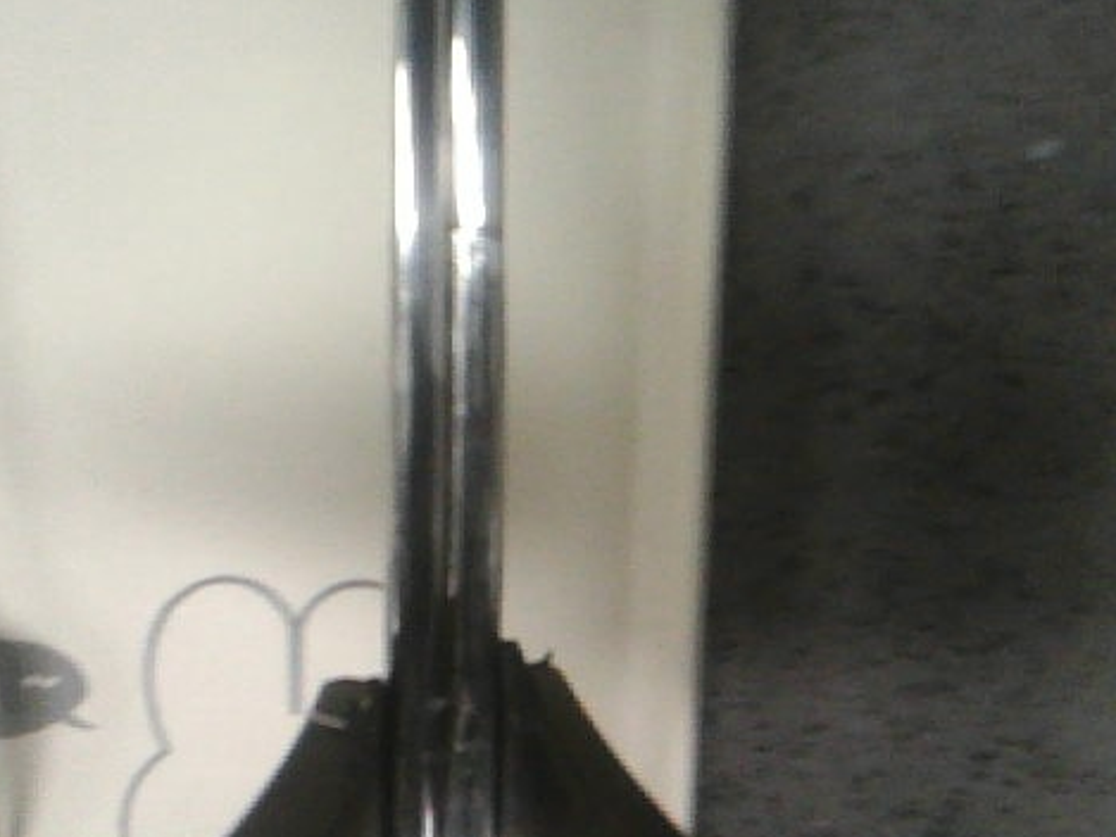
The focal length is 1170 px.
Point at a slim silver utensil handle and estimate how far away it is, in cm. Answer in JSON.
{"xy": [446, 574], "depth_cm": 11.5}
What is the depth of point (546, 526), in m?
0.19
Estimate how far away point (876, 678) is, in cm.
19.1
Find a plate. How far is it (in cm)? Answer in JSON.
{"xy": [151, 86], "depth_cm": 17.7}
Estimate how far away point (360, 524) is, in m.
0.19
